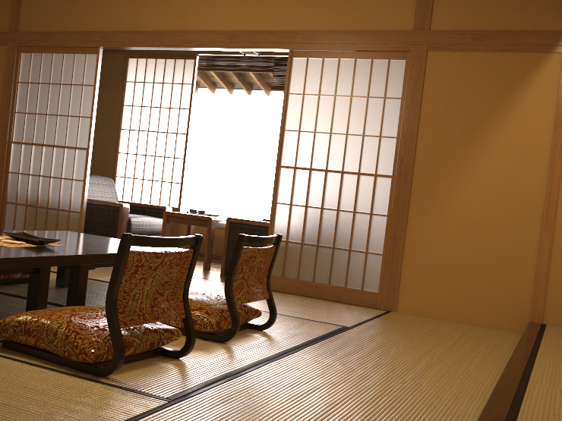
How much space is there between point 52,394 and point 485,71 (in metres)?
3.74

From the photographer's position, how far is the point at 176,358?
2.87 meters

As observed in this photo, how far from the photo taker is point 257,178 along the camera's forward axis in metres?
14.1

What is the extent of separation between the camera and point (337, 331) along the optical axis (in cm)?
395

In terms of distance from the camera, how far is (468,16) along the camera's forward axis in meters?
4.85

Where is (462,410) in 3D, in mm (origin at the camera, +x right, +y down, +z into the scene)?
(706, 776, 2611)

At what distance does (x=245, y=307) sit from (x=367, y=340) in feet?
2.36

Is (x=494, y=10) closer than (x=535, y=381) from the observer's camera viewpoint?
No

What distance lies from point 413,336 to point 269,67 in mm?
4165

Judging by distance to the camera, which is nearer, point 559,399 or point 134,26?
point 559,399

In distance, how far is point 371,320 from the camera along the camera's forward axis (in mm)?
4490

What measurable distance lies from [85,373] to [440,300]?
9.89 ft

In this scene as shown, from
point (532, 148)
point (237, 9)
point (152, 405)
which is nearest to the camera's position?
point (152, 405)

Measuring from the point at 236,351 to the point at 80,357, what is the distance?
2.80 feet

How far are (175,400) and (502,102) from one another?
11.1 feet

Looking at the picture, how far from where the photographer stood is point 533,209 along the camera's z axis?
464 centimetres

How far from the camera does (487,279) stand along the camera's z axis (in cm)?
474

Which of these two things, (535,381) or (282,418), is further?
(535,381)

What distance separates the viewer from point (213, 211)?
12.9 metres

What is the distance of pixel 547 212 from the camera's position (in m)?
4.59

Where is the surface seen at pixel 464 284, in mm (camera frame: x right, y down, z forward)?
(1307, 531, 4805)

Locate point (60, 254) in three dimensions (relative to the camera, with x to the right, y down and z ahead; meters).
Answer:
(-1.05, 0.21, 3.19)

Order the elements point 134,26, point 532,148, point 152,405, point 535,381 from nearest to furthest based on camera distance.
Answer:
1. point 152,405
2. point 535,381
3. point 532,148
4. point 134,26
